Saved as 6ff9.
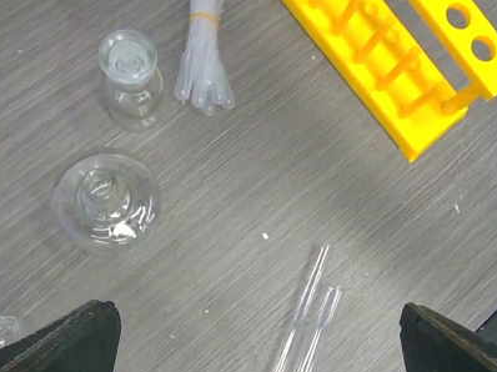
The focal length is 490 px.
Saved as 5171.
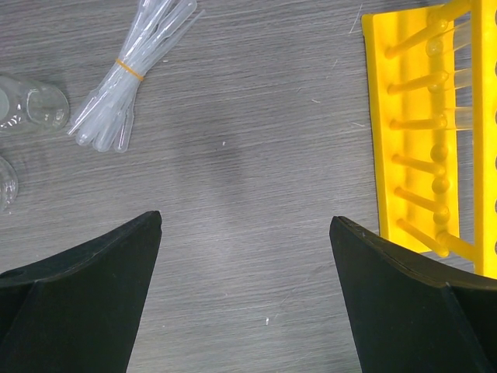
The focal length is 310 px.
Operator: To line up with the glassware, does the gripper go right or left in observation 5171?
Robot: left
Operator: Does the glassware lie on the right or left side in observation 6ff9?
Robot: left
